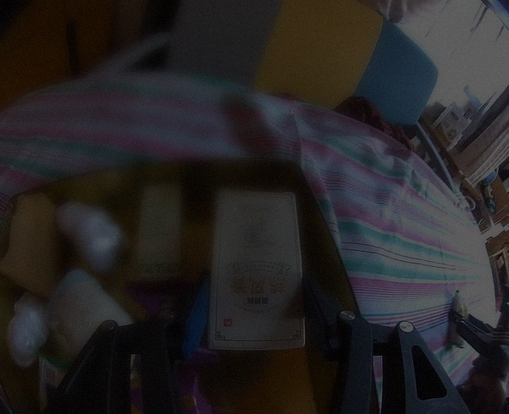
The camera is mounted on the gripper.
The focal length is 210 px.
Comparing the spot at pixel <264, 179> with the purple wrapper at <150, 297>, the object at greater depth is the spot at pixel <264, 179>.
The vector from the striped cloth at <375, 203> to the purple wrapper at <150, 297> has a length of 27.7 cm.
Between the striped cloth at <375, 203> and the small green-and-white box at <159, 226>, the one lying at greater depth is the striped cloth.
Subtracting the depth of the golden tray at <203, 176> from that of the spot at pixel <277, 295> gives -5.6 cm.
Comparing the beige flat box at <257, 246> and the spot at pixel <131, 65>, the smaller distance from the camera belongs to the beige flat box at <257, 246>.
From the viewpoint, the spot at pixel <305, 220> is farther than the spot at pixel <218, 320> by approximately 6.6 cm.
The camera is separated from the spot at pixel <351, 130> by 35.8 cm.
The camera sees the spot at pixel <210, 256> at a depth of 16.1 cm.
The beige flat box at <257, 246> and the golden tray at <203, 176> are 7.6 cm apart.
